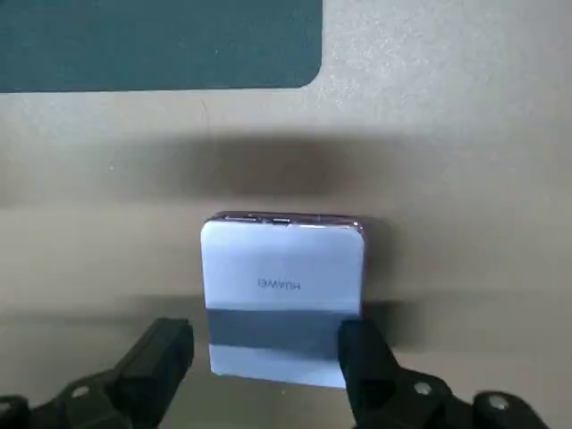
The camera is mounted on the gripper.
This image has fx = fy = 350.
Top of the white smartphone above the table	2.5cm
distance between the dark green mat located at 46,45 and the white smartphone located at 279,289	14.9cm
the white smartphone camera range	14.9cm
